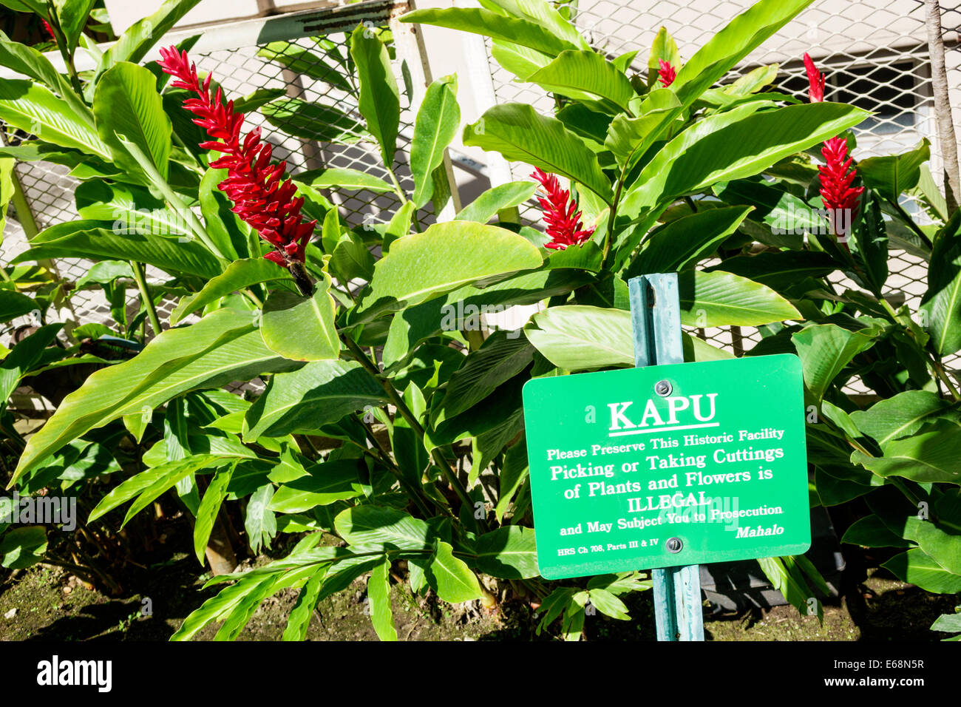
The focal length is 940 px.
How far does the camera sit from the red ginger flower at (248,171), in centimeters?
103 centimeters from the camera.
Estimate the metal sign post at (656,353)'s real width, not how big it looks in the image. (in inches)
Somewhere near 2 inches.
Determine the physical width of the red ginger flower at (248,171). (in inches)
3 inches, roughly.
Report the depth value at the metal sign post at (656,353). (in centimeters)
About 100 centimeters.
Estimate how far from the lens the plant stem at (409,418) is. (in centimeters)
That's 142 centimeters.
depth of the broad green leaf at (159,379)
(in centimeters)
Approximately 101 centimeters.
